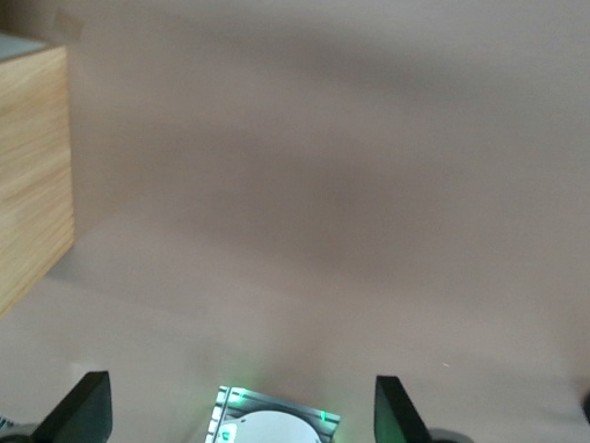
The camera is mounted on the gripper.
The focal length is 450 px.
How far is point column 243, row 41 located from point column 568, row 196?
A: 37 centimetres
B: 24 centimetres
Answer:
A
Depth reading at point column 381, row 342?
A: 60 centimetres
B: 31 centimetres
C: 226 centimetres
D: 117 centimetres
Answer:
A
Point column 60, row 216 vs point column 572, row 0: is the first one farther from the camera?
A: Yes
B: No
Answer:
A
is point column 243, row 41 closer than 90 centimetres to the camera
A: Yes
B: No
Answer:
A
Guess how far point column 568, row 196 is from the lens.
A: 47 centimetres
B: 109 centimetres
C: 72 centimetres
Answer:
A
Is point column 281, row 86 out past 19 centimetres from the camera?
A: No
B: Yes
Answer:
B
